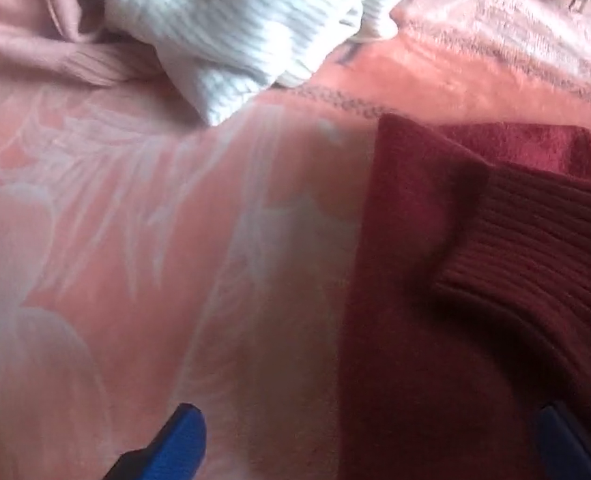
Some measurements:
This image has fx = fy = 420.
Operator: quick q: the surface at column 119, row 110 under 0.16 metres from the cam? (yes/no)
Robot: no
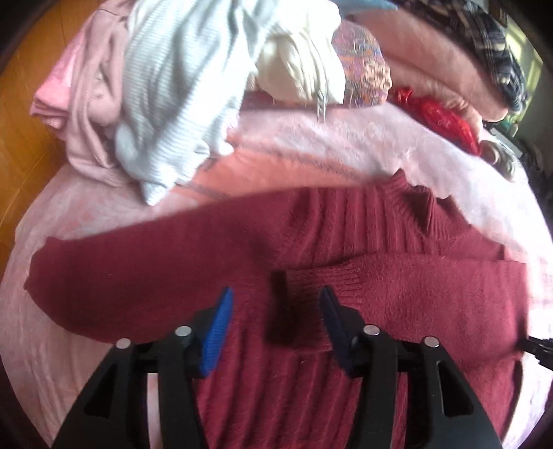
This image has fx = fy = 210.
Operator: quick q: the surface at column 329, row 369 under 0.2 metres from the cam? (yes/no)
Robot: yes
